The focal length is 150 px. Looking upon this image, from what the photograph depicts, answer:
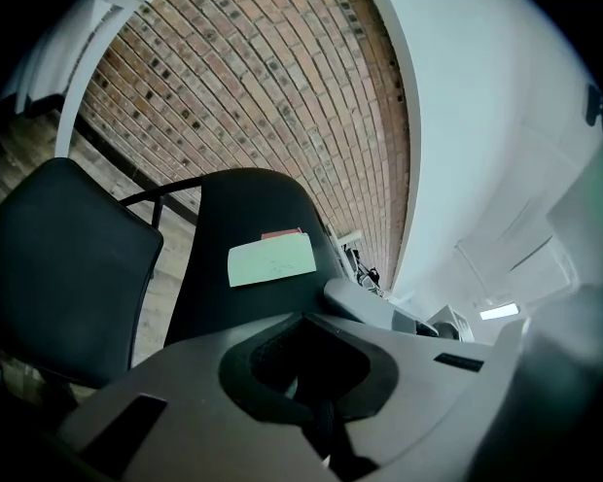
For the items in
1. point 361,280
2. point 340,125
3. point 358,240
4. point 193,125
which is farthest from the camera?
point 358,240

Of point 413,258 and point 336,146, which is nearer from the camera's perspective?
point 336,146

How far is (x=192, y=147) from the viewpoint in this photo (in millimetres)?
513

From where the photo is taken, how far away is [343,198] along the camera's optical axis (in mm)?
946

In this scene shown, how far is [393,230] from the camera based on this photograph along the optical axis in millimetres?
1381

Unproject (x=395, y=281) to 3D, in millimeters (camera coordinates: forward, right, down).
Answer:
(2486, 1801, 777)

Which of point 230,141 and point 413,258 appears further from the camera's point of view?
point 413,258

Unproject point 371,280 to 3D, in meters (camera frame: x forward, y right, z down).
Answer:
(1.146, 0.586, 0.333)

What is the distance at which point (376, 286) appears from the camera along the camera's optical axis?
1.188 metres

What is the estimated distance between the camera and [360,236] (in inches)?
47.41

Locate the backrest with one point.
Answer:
(246, 210)

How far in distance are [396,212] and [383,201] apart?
24.7 centimetres

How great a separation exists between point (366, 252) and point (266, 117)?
61.28 inches

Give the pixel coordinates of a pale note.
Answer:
(271, 260)

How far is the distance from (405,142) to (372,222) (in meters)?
0.680

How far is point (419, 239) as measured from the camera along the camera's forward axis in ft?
4.485

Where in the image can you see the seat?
[60,278]

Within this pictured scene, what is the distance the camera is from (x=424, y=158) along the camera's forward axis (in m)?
0.630

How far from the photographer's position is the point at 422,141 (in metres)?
0.547

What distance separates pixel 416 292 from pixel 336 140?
4.445m
